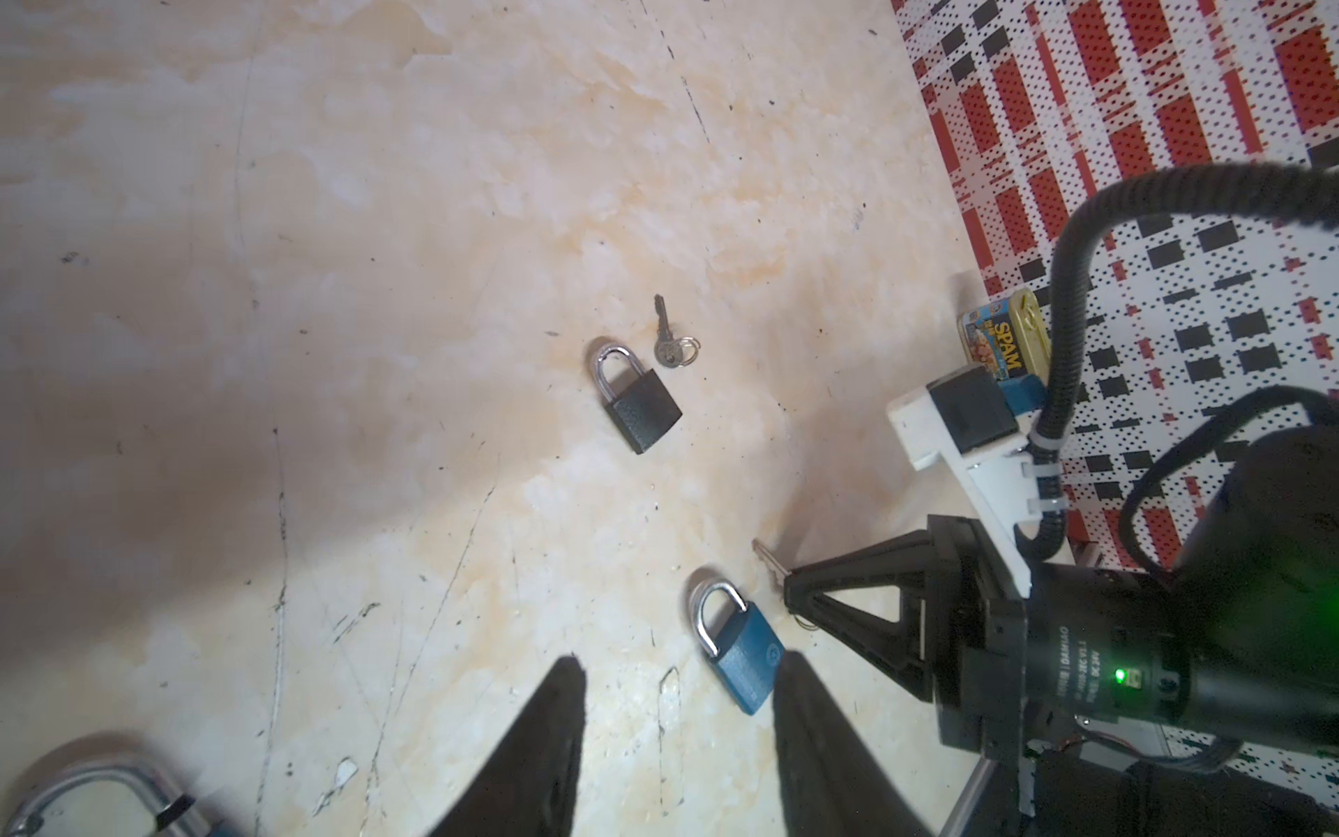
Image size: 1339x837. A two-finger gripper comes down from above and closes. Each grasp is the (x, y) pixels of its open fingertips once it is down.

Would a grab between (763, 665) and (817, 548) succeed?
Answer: No

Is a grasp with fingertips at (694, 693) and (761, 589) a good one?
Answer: Yes

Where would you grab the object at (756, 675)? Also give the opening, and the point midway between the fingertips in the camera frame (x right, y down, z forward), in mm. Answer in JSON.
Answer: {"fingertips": [[698, 692], [762, 596]], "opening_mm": 59, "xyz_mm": [28, 111, 246]}

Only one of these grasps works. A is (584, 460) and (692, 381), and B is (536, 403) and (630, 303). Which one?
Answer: A

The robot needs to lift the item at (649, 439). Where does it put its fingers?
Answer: [[589, 425], [661, 365]]

